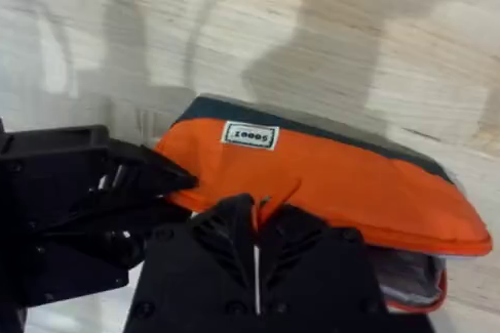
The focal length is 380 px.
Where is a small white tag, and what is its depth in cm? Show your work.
Position in the image: (247, 134)
Edge pixels: (223, 131), (276, 138)
Size in pixels = √((276 - 223)² + (138 - 131)²) = 53 px
Actual size ≈ 3.7 cm
Distance = focal length × actual size / size in pixels = 380 × 3.7 / 53 = 26.5 cm
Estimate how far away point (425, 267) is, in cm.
27.1
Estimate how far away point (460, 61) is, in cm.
26.6
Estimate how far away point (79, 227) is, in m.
0.191
